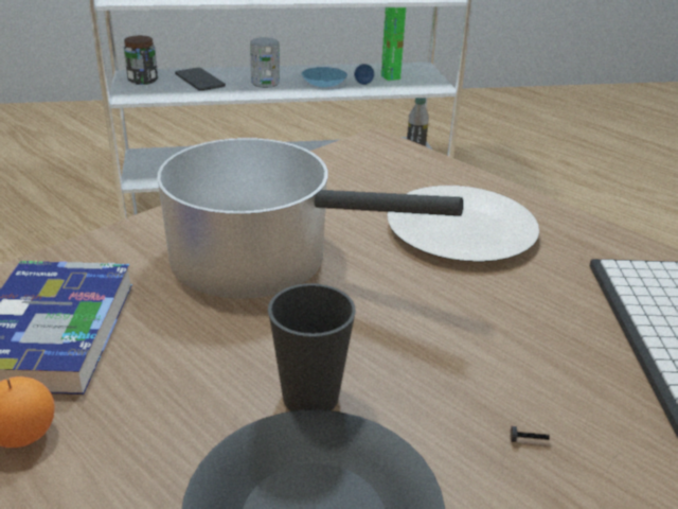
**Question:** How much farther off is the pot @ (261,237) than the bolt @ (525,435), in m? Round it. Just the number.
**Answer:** 0.14

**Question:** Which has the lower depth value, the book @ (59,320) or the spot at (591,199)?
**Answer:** book @ (59,320)

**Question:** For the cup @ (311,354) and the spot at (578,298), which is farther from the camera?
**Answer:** spot at (578,298)

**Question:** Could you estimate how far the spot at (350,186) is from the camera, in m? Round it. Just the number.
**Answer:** 1.09

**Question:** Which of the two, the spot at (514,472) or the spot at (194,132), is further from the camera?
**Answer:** spot at (194,132)

